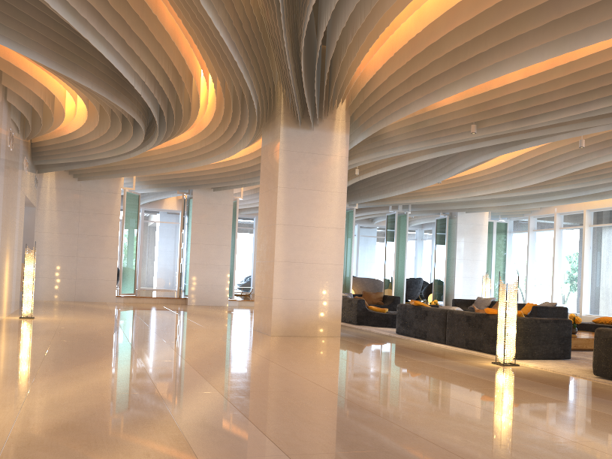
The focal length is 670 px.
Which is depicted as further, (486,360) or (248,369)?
(486,360)

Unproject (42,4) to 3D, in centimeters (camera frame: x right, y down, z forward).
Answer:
(-302, -257, 783)

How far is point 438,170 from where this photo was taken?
52.8 ft

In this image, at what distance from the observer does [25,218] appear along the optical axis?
61.0 feet

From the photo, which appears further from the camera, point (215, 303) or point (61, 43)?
point (215, 303)

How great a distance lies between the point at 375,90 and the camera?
34.1 feet

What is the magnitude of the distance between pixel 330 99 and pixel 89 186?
11.2 m

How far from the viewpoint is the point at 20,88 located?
36.3ft

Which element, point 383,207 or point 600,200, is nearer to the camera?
point 600,200

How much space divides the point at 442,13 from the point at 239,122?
640 centimetres

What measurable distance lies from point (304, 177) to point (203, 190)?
9.62 meters

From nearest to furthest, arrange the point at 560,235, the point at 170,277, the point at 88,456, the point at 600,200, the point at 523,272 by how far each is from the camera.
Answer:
the point at 88,456, the point at 600,200, the point at 560,235, the point at 523,272, the point at 170,277

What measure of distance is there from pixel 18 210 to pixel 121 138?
8.59 ft

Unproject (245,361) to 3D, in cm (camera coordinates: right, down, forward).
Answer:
(-70, 153, 765)

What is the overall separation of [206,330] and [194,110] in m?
4.46

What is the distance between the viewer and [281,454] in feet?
12.1

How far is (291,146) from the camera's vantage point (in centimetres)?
1135

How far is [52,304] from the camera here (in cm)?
1730

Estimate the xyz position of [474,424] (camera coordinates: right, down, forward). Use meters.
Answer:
(1.22, 1.41, 4.75)

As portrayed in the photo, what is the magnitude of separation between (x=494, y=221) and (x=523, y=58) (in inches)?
677

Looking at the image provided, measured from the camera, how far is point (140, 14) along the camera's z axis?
25.1 feet

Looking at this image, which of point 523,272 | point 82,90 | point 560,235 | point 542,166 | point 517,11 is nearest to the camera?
point 517,11

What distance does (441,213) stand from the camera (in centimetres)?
2356
